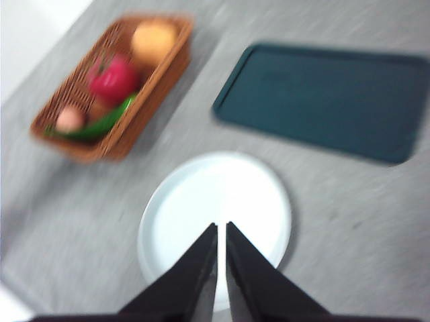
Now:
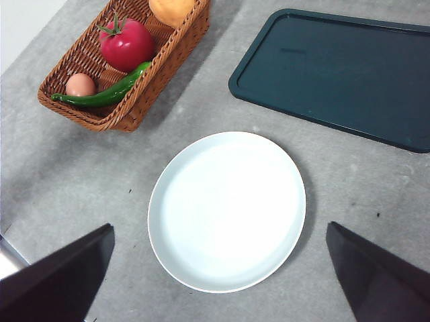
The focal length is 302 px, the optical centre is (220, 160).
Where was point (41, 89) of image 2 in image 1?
[33, 124]
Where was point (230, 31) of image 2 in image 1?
[211, 62]
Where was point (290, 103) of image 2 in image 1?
[269, 126]
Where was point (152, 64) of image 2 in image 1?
[137, 98]
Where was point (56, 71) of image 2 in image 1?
[48, 106]
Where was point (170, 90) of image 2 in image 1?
[157, 118]
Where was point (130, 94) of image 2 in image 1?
[117, 126]
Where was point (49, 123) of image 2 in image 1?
[41, 155]
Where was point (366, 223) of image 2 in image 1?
[345, 235]
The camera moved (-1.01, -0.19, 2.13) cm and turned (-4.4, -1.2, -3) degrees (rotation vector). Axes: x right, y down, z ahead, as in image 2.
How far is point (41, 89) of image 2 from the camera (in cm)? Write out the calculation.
In image 1: (33, 124)
Lens distortion: small
Corrected for the turn = (33, 124) rotated by (4.4, 1.2, 3) degrees = (42, 91)
Disparity in y = 91 − 89 = 2 px, too small to triangulate
Depth ≈ 48.0 cm
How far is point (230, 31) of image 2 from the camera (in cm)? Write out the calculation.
In image 1: (211, 62)
Lens distortion: small
Corrected for the turn = (211, 62) rotated by (4.4, 1.2, 3) degrees = (223, 36)
Disparity in x = 223 − 230 = -7 px, too small to triangulate
Depth ≈ 48.8 cm
